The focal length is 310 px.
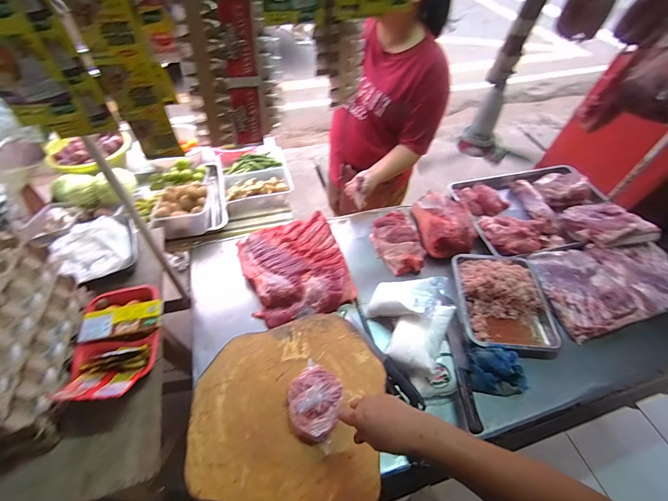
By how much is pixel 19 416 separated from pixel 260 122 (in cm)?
60.8

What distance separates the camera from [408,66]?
3.128ft

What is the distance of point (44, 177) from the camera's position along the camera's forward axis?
114.9 centimetres

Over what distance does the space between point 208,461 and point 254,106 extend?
0.650 m

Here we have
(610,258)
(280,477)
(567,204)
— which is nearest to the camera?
(280,477)

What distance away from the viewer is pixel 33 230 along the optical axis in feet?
3.100

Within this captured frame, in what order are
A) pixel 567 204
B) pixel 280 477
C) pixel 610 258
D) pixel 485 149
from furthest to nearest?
pixel 567 204 > pixel 610 258 > pixel 485 149 > pixel 280 477

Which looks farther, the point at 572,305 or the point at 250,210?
the point at 250,210

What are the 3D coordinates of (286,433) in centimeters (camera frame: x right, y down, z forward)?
(-9.5, 36.2, 61.0)

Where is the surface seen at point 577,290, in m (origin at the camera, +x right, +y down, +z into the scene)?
(0.730, 0.120, 0.924)

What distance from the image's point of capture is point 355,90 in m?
0.602

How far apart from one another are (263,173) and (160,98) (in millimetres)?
709

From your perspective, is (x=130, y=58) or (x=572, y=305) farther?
(x=572, y=305)

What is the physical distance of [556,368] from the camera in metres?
0.819

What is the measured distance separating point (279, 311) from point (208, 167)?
0.678m

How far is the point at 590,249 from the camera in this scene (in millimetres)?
1048

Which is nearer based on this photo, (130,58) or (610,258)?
(130,58)

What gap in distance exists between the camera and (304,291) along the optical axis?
34.95 inches

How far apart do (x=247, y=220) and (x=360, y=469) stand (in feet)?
2.699

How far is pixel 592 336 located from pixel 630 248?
369 mm

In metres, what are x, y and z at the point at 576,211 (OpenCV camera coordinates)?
(0.889, -0.144, 1.131)

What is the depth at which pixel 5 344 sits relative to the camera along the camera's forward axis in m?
0.474

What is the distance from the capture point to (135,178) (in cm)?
113.4
